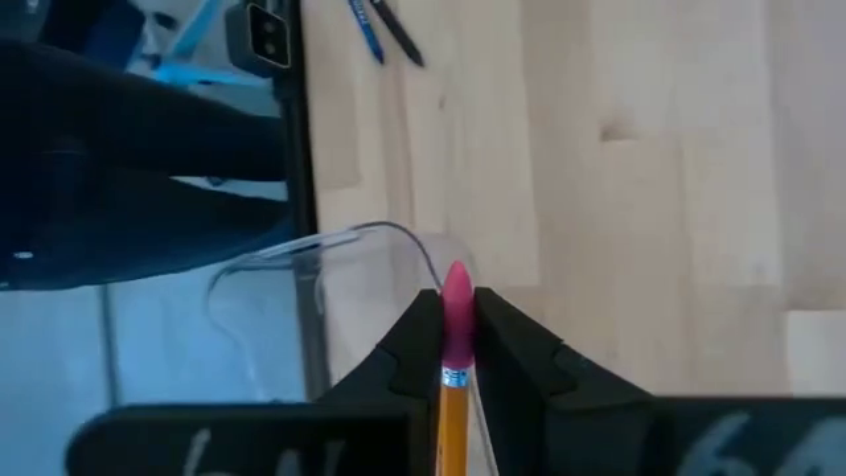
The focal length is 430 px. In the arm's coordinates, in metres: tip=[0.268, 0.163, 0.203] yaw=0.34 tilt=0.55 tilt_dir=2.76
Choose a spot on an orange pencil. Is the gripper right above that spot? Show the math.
Orange pencil: at (456, 292)
Where the gripper would land: (564, 261)
Gap right in the image: about 0.001 m
Gap up in the image: about 0.005 m (measured in the arm's xy plane; from this camera angle, the point appears below the landing spot)
Image right, in the arm's axes = (cos(yaw), sin(yaw)) = (cos(0.34), sin(0.34)) = (0.943, 0.333)
Image up, in the arm's axes = (-sin(yaw), cos(yaw)) = (-0.333, 0.943)
Move = gap right * image right + gap up * image up = 0.001 * (0.943, 0.333) + 0.005 * (-0.333, 0.943) = (-0.001, 0.005) m
Target = tip + move = (0.268, 0.163) + (-0.001, 0.005) = (0.267, 0.168) m
Distance to move = sqrt((-0.001)^2 + 0.005^2) = 0.005 m
Lined up (within 0.02 m)? 0.005 < 0.02, so yes
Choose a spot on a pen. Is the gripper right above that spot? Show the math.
Pen: at (374, 41)
Where the gripper would land: (564, 261)
Gap right in the image: about -0.144 m
Gap up in the image: about 0.174 m
Image right, in the arm's axes = (cos(yaw), sin(yaw)) = (cos(0.34), sin(0.34)) = (0.943, 0.333)
Image up, in the arm's axes = (-sin(yaw), cos(yaw)) = (-0.333, 0.943)
Move = gap right * image right + gap up * image up = -0.144 * (0.943, 0.333) + 0.174 * (-0.333, 0.943) = (-0.194, 0.116) m
Target = tip + move = (0.268, 0.163) + (-0.194, 0.116) = (0.074, 0.279) m
Distance to move = sqrt((-0.194)^2 + 0.116^2) = 0.226 m
Lined up (within 0.02 m)? 0.226 >= 0.02, so no
